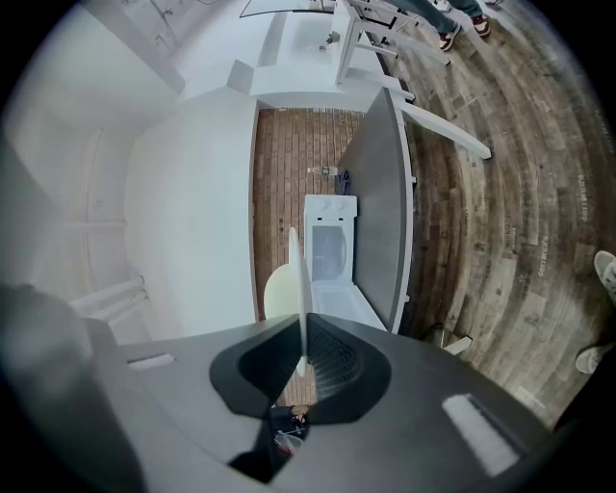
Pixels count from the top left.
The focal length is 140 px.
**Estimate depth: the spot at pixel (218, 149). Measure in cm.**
95.3 centimeters

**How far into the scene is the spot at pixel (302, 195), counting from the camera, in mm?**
1160 millimeters

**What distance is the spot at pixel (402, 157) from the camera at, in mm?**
343 millimeters

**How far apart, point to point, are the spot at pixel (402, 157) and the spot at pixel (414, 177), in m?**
1.140 meters

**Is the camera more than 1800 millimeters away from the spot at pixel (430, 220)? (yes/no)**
no

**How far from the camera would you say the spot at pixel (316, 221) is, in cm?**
69.4 centimeters

